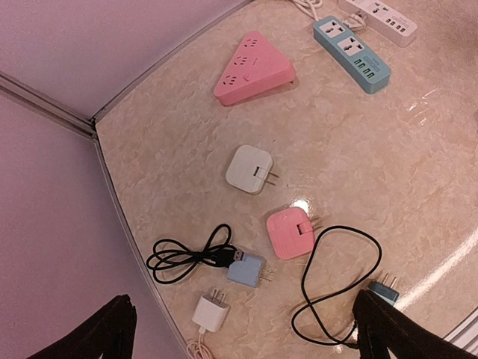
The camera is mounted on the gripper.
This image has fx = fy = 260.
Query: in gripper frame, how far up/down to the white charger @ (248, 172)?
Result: 0.072 m down
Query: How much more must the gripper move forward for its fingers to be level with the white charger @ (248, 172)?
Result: 0.287 m
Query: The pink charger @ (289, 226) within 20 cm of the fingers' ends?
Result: no
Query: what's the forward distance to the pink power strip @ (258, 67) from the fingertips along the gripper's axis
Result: 0.367 m
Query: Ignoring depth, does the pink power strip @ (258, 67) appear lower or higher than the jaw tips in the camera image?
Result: higher
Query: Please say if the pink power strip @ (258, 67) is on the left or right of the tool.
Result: right
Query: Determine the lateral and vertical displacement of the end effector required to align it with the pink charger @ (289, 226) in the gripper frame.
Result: 0.067 m to the right, then 0.121 m down
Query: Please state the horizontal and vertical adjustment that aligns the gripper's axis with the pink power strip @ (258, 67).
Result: 0.029 m to the right, then 0.074 m up
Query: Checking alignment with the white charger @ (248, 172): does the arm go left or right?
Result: right
